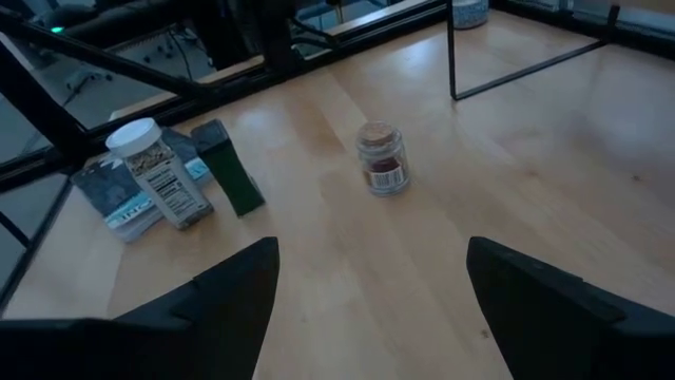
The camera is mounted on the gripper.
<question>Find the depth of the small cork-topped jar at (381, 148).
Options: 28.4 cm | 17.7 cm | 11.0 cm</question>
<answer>28.4 cm</answer>
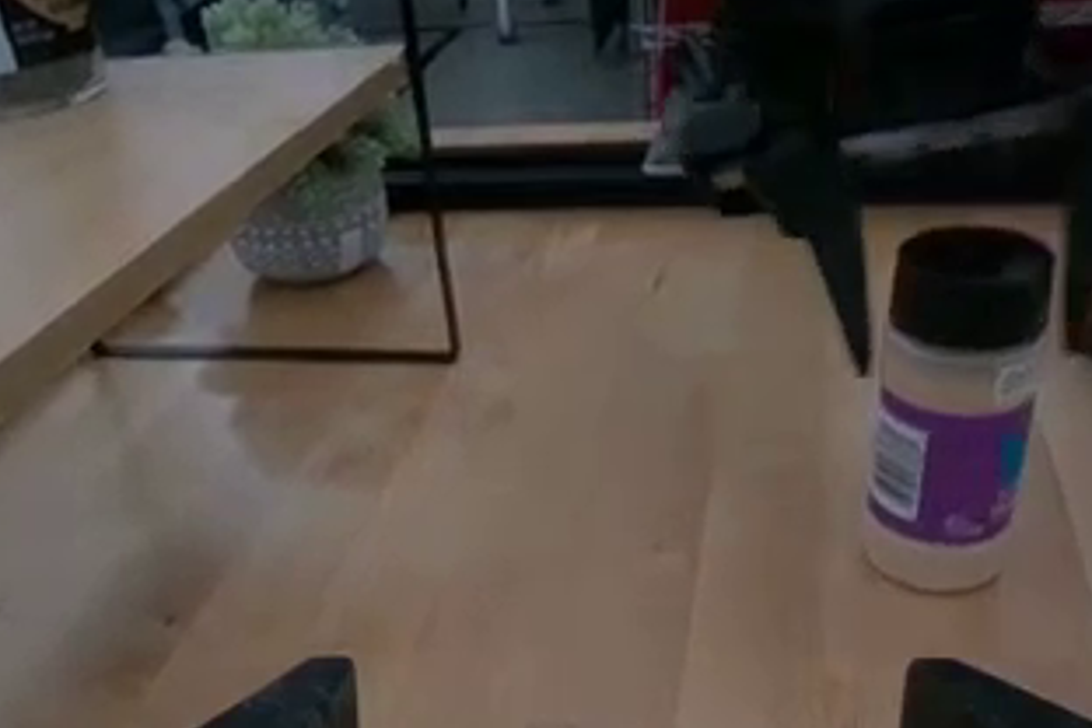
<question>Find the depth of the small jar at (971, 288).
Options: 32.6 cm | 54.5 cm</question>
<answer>32.6 cm</answer>
